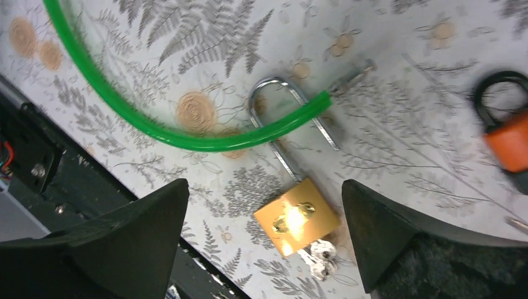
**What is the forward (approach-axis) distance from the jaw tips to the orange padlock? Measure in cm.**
Something like 3 centimeters.

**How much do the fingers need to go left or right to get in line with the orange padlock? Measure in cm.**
That's 14 centimeters to the right.

